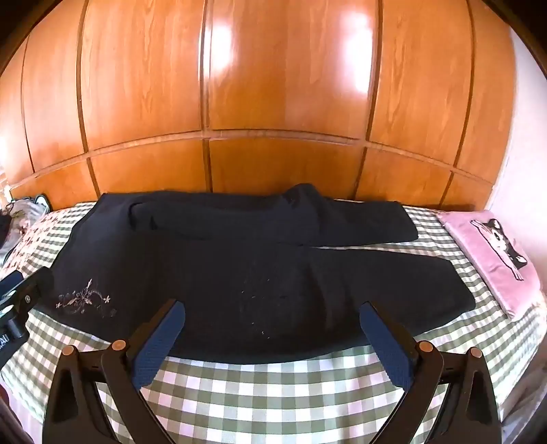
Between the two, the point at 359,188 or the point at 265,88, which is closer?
the point at 265,88

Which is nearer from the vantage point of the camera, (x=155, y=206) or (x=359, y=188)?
(x=155, y=206)

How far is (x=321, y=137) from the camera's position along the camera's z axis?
1.471 feet

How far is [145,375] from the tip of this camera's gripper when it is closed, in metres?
0.089

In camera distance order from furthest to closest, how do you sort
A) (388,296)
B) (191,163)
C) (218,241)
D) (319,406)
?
(191,163) > (218,241) > (388,296) > (319,406)

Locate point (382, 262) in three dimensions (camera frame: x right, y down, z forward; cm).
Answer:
(18.8, 4.3, 32.1)

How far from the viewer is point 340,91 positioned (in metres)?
0.373

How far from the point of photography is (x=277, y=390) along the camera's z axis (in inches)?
7.03

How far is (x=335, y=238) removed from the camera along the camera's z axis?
0.356 meters

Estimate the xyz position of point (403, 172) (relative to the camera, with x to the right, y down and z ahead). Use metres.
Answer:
(0.380, -0.188, 0.501)

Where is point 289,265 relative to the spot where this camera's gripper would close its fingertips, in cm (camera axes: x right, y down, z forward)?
(2.5, 0.4, 17.8)

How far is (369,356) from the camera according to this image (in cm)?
21.0

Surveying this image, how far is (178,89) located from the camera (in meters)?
0.352

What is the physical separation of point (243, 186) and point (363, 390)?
0.492 m

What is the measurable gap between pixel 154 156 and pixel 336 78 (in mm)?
479

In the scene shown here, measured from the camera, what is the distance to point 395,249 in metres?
0.367

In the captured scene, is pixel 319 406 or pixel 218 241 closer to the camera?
pixel 319 406

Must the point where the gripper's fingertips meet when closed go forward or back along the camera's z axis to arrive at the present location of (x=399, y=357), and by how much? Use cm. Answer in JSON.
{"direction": "back", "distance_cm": 6.8}

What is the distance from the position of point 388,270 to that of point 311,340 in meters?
0.182

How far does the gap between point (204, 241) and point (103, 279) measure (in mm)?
196

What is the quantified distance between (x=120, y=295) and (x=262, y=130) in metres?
0.432

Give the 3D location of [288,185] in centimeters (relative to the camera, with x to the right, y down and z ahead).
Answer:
(4.3, -13.3, 52.4)

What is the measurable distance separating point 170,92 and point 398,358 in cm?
55.4

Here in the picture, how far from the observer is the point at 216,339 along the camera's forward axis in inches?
8.62

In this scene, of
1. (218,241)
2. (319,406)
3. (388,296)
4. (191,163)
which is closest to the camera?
(319,406)

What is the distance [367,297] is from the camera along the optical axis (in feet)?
0.880

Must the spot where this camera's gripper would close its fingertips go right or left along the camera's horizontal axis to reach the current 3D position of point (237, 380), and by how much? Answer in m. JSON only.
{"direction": "left", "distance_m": 0.037}
